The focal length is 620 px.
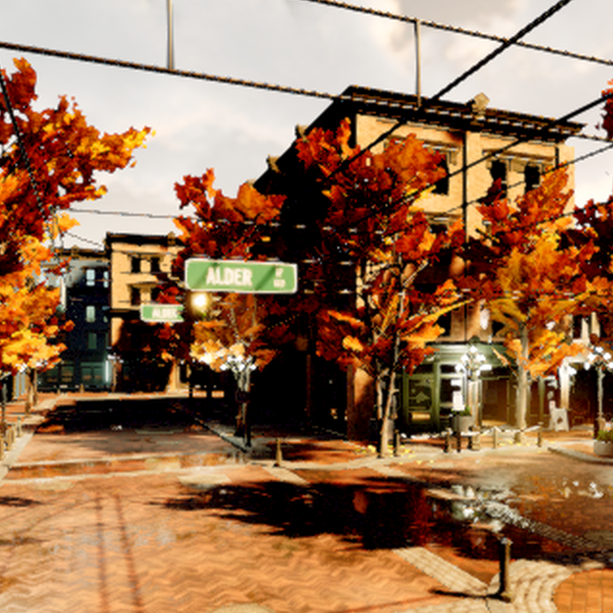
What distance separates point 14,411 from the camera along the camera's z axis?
129 ft

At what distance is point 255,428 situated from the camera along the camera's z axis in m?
28.7

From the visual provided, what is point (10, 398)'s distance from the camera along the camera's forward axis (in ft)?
156

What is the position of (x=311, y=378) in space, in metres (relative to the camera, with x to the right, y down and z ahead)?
(0.27, 3.56, 29.39)

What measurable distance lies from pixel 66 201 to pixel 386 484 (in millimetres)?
11644

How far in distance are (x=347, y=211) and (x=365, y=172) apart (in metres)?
2.00

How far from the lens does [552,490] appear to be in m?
15.6

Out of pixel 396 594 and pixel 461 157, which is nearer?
pixel 396 594

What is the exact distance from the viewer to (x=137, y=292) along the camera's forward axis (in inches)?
2371

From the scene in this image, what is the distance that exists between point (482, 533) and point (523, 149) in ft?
68.8

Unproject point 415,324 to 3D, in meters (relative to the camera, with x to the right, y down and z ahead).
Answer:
(3.46, 0.64, 19.32)

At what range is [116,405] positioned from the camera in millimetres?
44568

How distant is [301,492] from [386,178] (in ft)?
34.1

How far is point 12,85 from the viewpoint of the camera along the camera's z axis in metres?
15.4

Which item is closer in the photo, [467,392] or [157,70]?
[157,70]

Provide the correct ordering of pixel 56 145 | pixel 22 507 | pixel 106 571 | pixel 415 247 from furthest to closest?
pixel 415 247 > pixel 56 145 > pixel 22 507 > pixel 106 571

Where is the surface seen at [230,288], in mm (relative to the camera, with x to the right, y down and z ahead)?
(-1155, -244, 9584)

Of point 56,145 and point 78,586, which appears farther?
point 56,145

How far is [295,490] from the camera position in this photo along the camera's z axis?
52.4ft

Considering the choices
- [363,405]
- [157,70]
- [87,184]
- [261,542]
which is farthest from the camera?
[363,405]

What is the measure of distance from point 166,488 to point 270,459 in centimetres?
491

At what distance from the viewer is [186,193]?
89.4 ft

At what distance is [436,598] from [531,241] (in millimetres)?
18080
